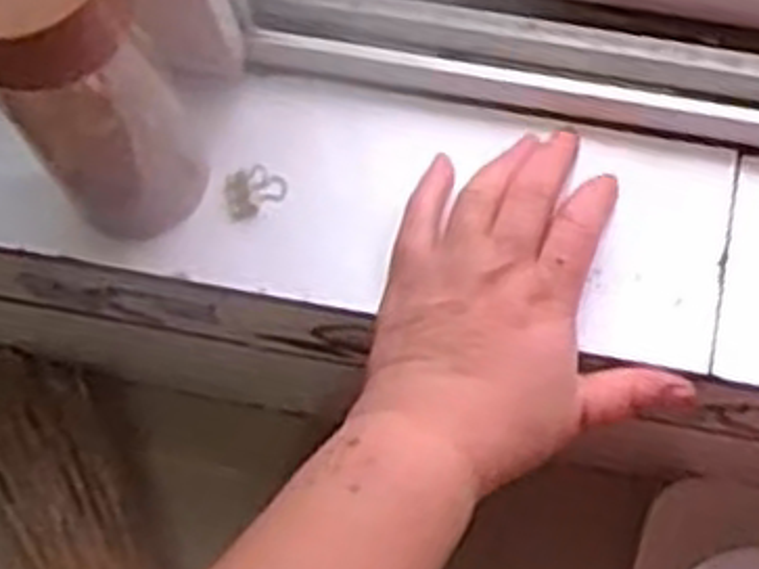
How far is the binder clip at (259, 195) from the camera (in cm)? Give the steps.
Opposite edges: (222, 190), (288, 190)
Physical span: about 3.0 cm
Apparent span = 288 - 222 = 66 px
Focal length: about 1310 px
Distance = focal length * physical span / apparent span = 1310 * 3.0 / 66 = 59.5 cm
